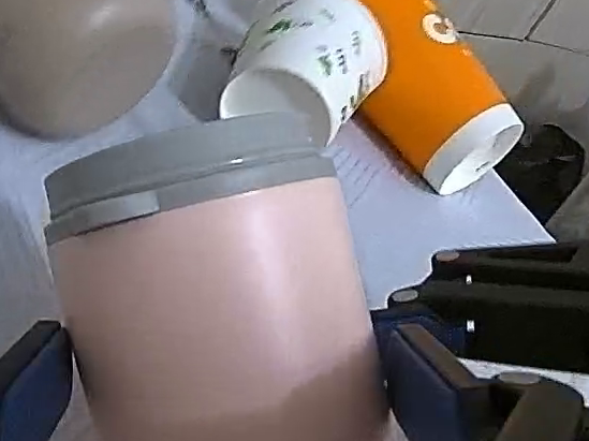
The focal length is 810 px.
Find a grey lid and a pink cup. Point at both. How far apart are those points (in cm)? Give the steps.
Grey lid: pixel (209, 161), depth ≈ 14.2 cm
Pink cup: pixel (203, 252), depth ≈ 13.7 cm
Offset across the image ≈ 1.6 cm
Depth offset = 14.2 - 13.7 = 0.5 cm
Total distance = √(offset across the image² + depth offset²) = √(1.6² + 0.5²) = 1.7 cm
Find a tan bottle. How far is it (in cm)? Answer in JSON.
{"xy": [60, 20], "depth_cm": 27.7}
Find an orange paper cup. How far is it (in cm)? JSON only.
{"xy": [441, 107], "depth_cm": 40.3}
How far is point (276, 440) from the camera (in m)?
0.133
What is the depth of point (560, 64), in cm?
131.1
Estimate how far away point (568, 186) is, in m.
1.337
